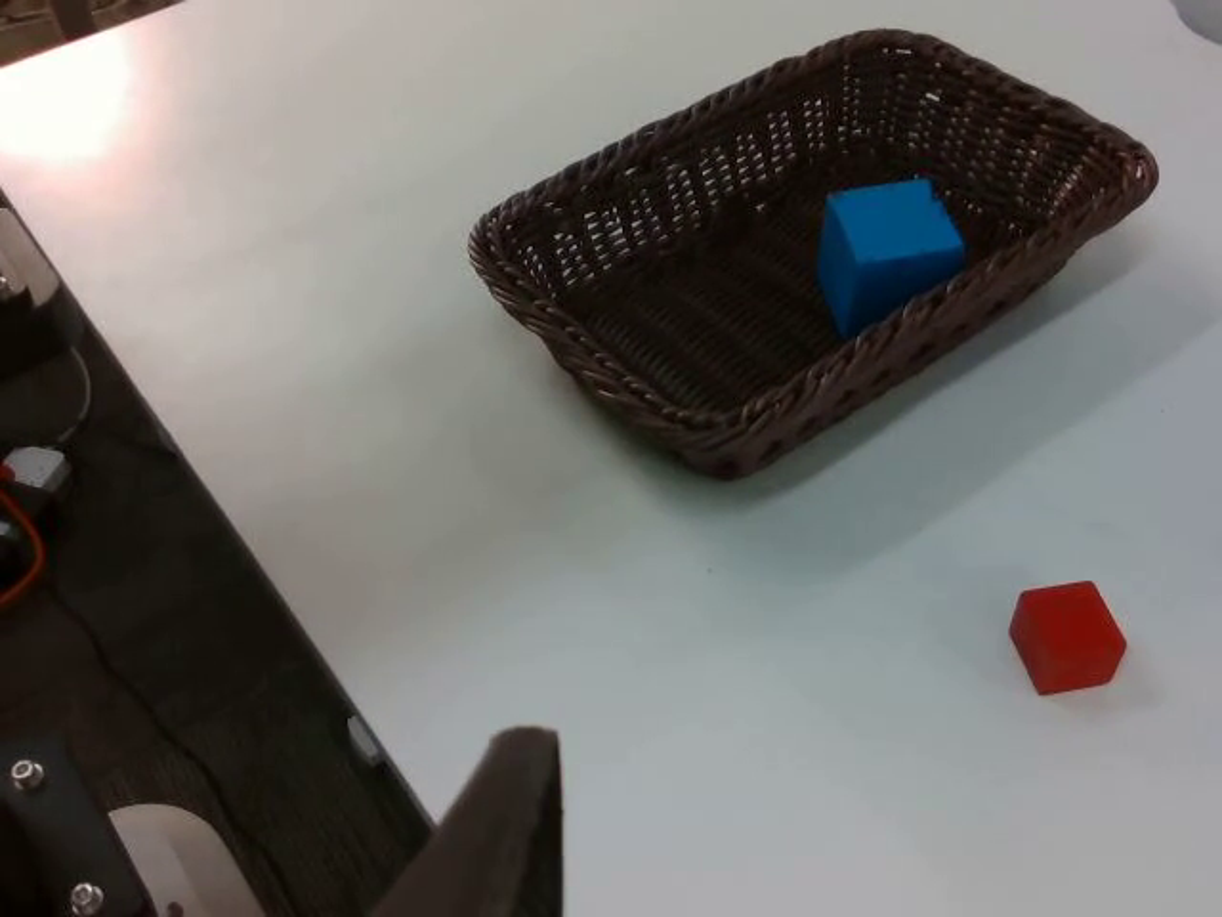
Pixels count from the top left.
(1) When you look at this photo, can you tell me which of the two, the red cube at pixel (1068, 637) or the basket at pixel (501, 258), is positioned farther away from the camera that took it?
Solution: the basket
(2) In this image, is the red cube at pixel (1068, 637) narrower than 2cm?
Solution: no
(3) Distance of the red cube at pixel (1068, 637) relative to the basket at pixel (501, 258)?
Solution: around 28.8cm
